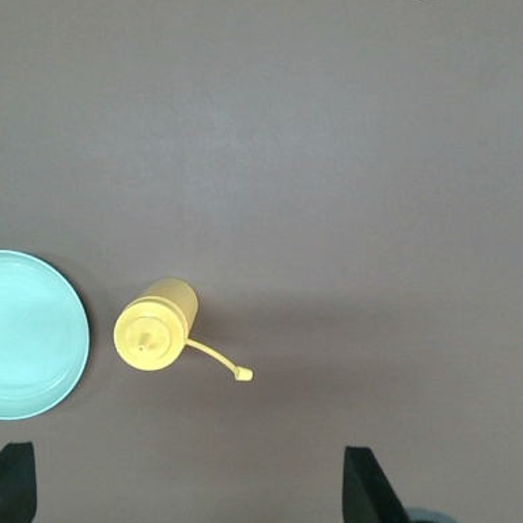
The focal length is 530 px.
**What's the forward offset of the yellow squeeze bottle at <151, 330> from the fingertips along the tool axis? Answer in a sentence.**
Depth-wise, along the approach, the yellow squeeze bottle at <151, 330> lies in front of the fingers by 283 millimeters.

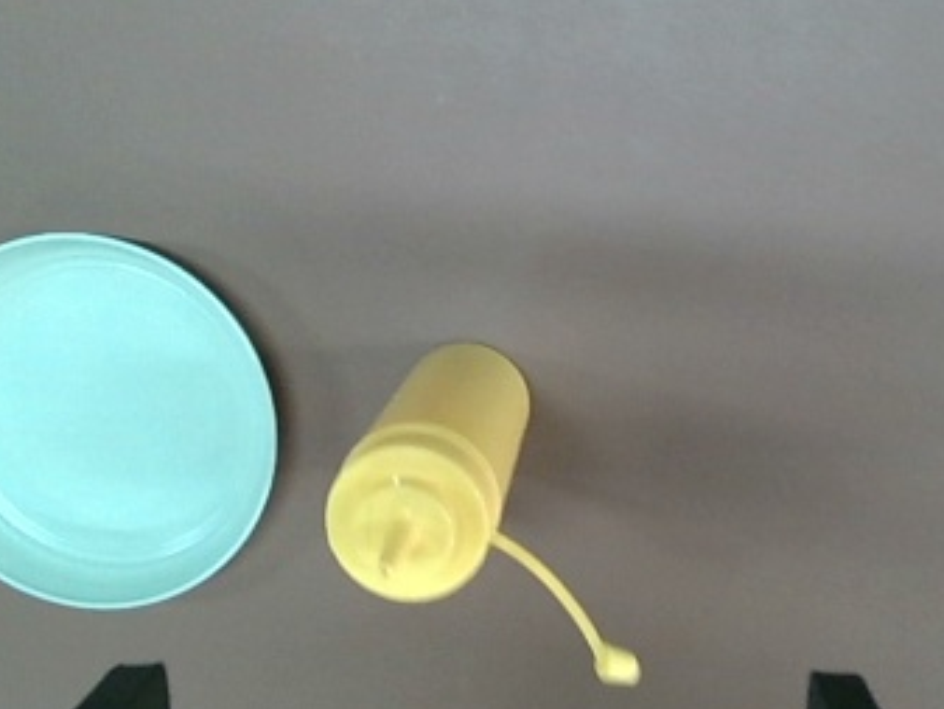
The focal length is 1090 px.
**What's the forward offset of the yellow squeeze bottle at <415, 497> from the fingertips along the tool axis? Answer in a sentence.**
Depth-wise, along the approach, the yellow squeeze bottle at <415, 497> lies in front of the fingers by 225 millimeters.

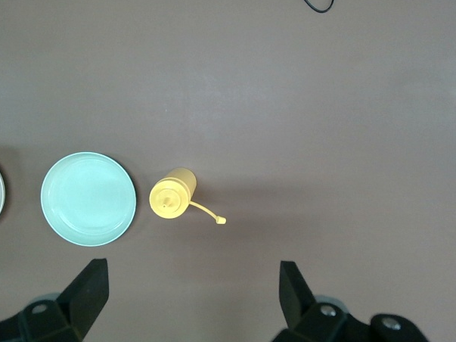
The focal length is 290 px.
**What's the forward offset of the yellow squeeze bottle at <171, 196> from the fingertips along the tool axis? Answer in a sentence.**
Depth-wise, along the approach, the yellow squeeze bottle at <171, 196> lies in front of the fingers by 285 millimeters.

